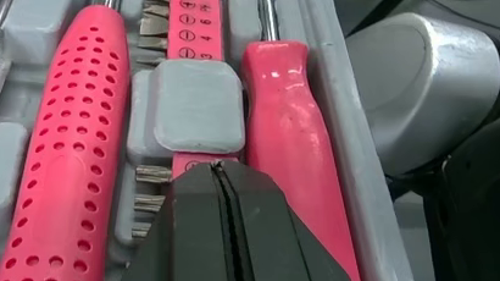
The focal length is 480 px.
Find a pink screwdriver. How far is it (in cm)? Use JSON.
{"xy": [287, 137], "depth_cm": 11.8}
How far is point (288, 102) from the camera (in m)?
0.12
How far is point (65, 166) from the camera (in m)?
0.11
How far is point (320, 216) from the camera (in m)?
0.10
